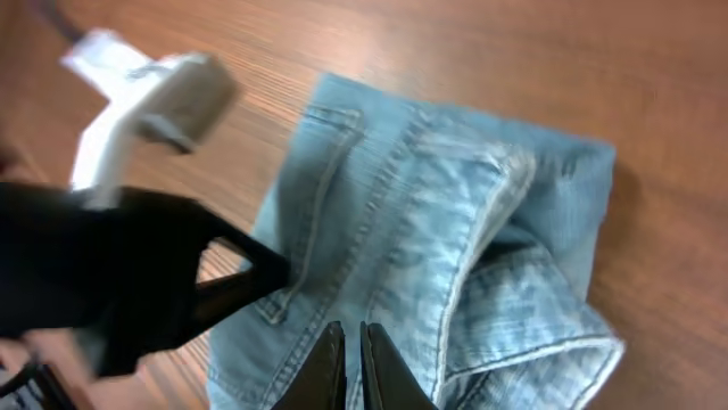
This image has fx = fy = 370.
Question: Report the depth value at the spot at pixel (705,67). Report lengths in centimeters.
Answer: 18.1 cm

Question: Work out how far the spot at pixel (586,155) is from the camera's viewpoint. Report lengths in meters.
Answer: 0.170 m

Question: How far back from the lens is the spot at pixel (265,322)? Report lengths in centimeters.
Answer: 24.0 cm

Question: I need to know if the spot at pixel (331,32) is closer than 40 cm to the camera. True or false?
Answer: true

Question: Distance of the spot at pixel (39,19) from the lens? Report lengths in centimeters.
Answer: 50.0 cm

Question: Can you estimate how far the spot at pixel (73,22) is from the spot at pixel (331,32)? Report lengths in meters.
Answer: 0.393 m

